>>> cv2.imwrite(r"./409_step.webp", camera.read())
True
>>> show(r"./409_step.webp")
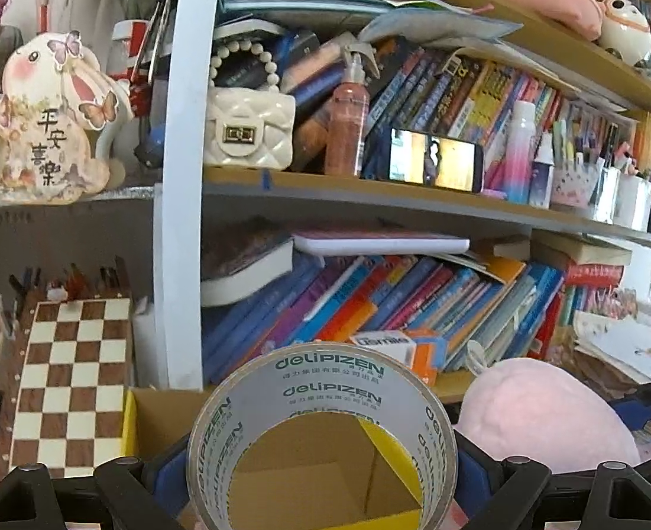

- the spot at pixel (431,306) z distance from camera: 0.649 metres
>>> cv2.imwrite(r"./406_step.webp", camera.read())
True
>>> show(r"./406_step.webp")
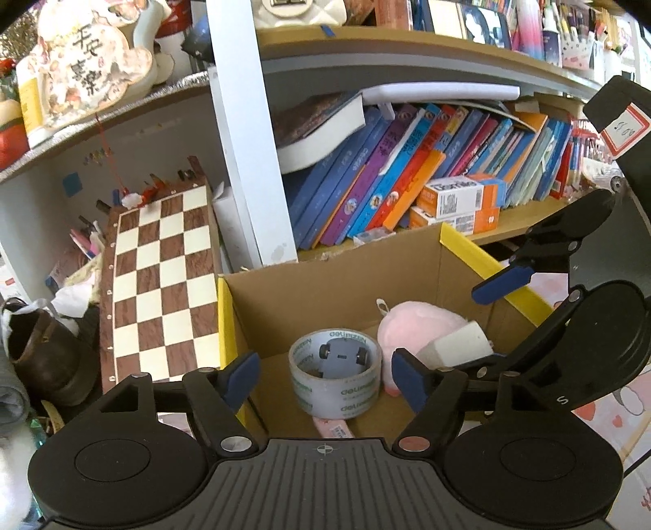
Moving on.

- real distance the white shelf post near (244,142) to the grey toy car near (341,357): 0.215 metres
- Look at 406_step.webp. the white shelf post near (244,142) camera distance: 0.251 metres
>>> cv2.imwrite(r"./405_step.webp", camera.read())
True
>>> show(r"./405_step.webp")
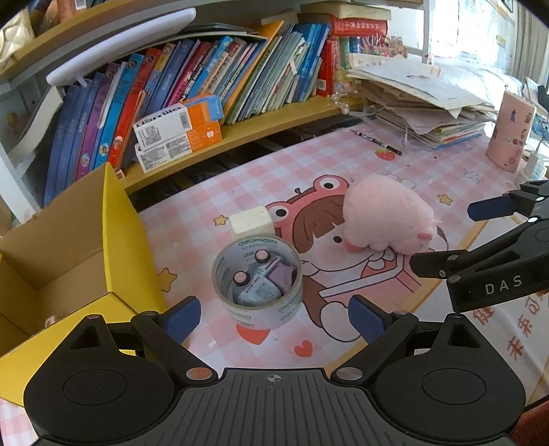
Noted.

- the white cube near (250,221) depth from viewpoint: 0.254 metres
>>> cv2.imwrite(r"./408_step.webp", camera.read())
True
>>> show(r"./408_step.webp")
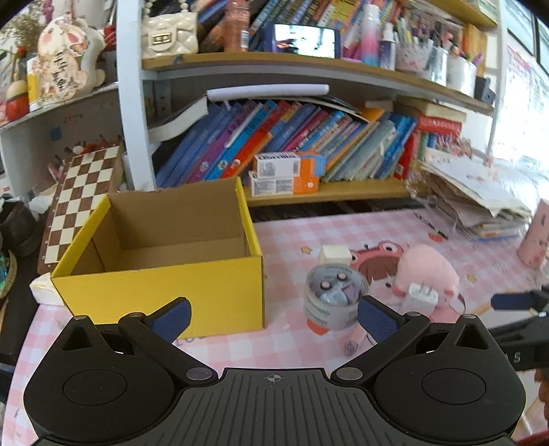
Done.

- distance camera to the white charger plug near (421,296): 0.284 metres
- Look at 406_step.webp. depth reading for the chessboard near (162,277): 0.284 metres
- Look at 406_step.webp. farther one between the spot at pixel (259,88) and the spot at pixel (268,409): the spot at pixel (268,409)
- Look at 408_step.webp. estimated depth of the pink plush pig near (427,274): 0.311 metres
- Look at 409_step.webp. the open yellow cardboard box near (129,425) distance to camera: 0.348 metres
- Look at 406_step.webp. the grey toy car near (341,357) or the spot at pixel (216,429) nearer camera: the spot at pixel (216,429)
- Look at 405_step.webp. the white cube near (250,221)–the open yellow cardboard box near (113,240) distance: 0.132 metres
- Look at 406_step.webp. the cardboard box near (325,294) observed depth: 0.306 metres
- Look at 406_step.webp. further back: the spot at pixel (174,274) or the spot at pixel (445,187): the spot at pixel (445,187)
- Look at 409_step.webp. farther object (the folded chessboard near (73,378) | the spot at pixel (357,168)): the spot at pixel (357,168)
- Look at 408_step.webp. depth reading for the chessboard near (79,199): 0.374 metres
